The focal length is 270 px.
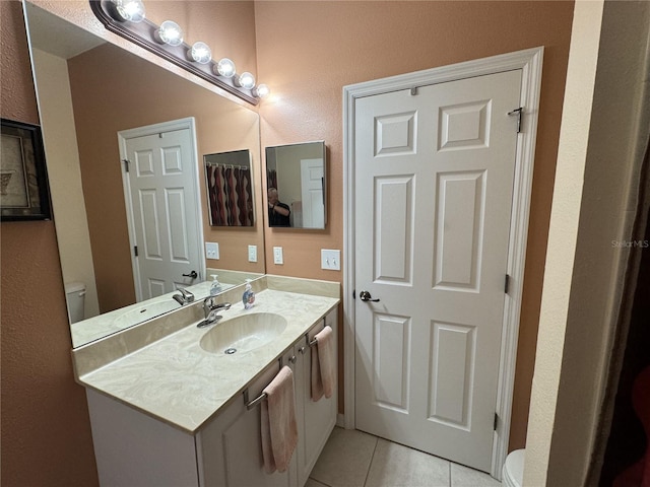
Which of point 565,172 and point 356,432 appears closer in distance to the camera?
point 565,172

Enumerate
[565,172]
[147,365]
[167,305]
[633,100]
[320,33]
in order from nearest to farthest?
1. [633,100]
2. [565,172]
3. [147,365]
4. [167,305]
5. [320,33]

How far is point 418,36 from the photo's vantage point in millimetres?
1337

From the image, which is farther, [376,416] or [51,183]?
[376,416]

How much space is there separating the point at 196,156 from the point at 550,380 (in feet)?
5.29

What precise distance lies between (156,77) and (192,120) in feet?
0.78

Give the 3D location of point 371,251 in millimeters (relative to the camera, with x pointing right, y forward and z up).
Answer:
(269, 1564, -44)

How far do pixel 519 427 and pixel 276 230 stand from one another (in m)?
1.74

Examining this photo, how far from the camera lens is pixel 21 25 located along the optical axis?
2.50 ft

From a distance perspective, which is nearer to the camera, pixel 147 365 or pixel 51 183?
pixel 51 183

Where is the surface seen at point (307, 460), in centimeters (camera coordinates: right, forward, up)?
(-9, 135, -109)

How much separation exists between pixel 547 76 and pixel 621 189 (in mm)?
1133

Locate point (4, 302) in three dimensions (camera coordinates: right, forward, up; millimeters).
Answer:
(-894, 750, -166)

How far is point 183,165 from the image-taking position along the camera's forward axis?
1.36 metres

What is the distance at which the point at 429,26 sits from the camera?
4.31ft

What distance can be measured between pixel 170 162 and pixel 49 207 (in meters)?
0.53

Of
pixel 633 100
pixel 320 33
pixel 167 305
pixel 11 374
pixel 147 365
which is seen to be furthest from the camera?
pixel 320 33

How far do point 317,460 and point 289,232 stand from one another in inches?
53.5

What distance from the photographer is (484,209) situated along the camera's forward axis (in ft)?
4.30

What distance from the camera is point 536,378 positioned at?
0.52m

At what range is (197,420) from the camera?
28.9 inches

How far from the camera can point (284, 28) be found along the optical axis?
1.62m

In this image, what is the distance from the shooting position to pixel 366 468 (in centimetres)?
152
